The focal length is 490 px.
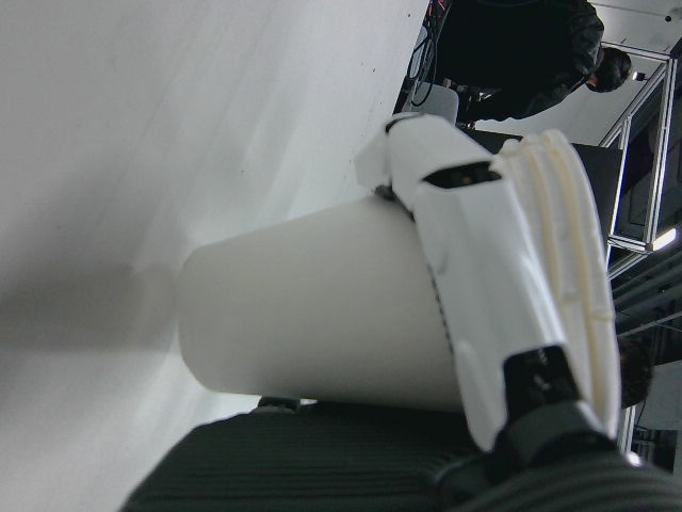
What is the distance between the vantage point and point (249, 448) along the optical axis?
0.270ft

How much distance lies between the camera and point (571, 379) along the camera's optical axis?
0.233 feet

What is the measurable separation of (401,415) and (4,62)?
110 millimetres

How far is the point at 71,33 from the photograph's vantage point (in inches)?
4.44

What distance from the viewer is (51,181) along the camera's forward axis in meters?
0.12

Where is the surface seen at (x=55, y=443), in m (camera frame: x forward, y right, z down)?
(0.146, -0.085, 0.055)

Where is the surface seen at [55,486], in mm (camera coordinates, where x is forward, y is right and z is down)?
(152, -89, 70)

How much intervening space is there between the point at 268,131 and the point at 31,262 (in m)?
0.14

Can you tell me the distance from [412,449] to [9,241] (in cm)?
9.9

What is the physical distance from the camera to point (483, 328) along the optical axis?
0.07 metres

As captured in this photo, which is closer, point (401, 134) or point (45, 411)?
point (401, 134)

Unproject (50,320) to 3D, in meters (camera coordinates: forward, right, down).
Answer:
(0.131, -0.077, 0.016)

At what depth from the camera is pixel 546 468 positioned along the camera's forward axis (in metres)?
0.07

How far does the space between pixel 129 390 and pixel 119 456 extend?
2.7 cm

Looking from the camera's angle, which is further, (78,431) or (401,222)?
(78,431)

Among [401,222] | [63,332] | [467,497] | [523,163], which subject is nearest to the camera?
[467,497]

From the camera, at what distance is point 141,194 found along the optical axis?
156 millimetres

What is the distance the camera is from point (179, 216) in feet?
0.60

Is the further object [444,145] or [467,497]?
[444,145]

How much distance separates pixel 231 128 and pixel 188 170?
0.03m

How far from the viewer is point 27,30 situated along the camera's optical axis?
101 millimetres

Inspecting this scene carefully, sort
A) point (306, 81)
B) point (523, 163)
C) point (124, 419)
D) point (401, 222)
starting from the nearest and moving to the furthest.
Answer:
1. point (523, 163)
2. point (401, 222)
3. point (124, 419)
4. point (306, 81)

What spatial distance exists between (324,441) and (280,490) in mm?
14
